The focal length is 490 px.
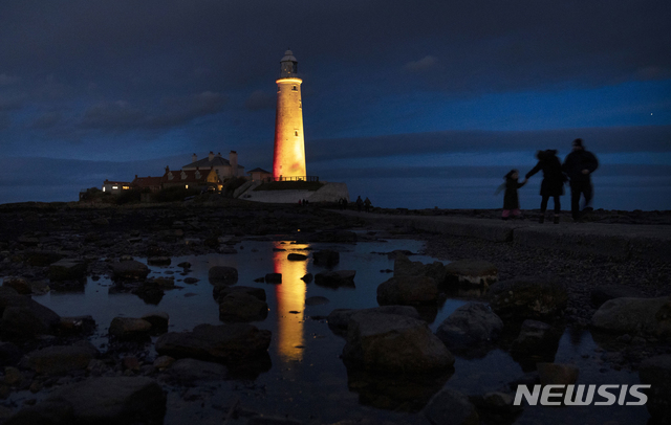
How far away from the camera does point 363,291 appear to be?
708cm

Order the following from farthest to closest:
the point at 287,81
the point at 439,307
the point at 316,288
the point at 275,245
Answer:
the point at 287,81 → the point at 275,245 → the point at 316,288 → the point at 439,307

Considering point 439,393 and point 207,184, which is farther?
point 207,184

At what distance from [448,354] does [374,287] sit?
3571mm

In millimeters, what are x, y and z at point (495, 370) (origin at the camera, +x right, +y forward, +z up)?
(1248, 3809, -1231)

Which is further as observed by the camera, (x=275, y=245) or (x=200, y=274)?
(x=275, y=245)

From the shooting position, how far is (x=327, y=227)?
70.0 feet

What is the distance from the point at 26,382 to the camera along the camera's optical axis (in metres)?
3.36

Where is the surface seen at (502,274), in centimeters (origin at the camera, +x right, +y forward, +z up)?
(269, 786, -101)

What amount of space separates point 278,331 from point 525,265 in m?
5.26

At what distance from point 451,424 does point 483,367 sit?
1.12 meters

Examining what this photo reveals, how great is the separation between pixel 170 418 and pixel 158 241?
41.2 feet

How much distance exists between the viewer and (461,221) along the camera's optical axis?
16.1 m

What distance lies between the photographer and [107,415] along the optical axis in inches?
110

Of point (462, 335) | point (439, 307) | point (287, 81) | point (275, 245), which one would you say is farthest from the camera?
point (287, 81)

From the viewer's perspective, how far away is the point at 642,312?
4.55m

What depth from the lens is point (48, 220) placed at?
94.3 feet

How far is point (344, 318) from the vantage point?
502cm

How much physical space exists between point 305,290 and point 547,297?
3.32 m

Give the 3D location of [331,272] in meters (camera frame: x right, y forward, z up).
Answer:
(-0.06, 7.81, -0.97)

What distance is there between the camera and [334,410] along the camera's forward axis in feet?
10.2

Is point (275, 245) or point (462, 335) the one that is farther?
point (275, 245)

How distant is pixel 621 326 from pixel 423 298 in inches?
88.5
